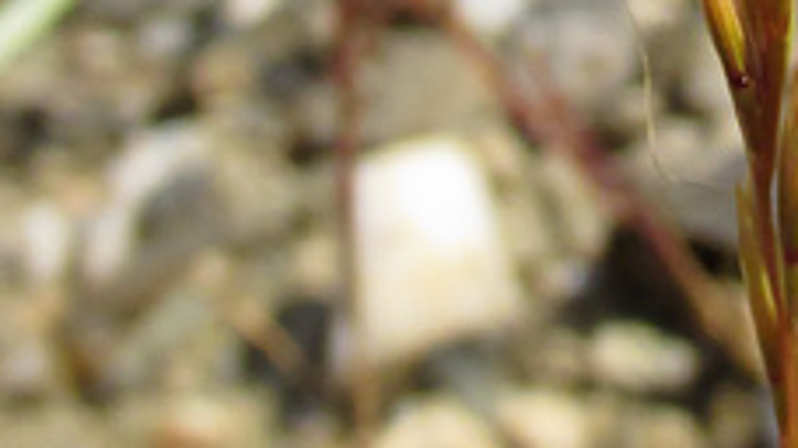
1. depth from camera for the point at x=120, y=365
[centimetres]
16.3
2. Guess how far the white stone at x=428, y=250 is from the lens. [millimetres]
161
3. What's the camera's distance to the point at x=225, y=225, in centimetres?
16.9
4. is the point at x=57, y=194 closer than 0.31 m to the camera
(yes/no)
yes
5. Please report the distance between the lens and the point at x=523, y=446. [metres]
0.153
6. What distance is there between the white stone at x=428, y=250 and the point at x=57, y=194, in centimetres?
2.8
